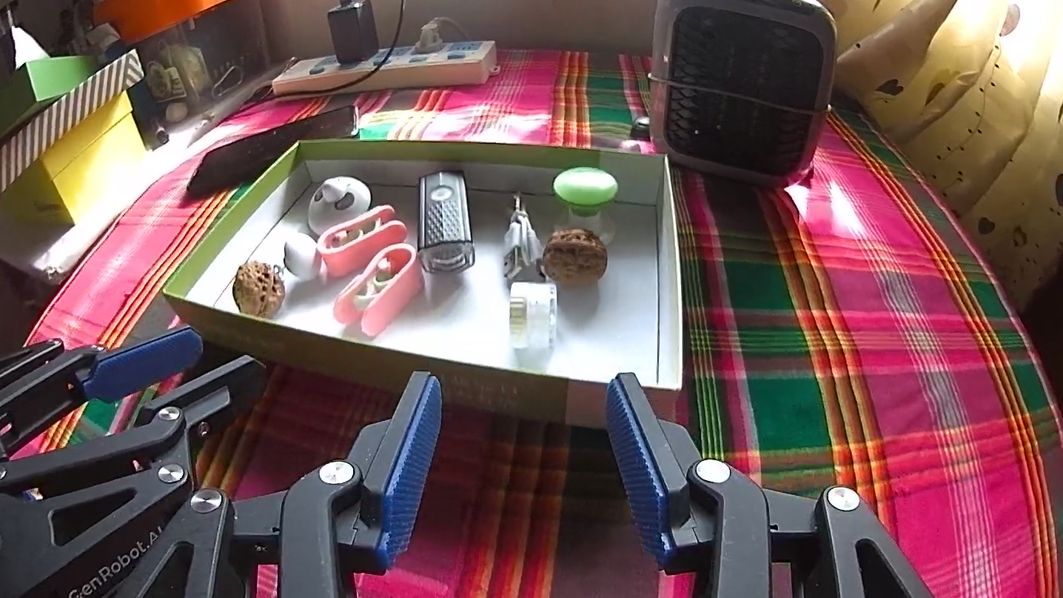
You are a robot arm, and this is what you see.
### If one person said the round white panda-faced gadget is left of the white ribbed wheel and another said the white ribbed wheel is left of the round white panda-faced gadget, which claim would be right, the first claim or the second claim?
the first claim

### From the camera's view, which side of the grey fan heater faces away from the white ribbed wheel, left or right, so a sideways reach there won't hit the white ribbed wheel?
right

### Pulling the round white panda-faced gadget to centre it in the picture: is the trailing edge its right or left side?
left

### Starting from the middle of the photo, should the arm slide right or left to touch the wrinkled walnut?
left

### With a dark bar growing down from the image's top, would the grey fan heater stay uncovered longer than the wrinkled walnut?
no

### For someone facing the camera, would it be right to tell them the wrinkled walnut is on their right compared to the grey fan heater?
yes

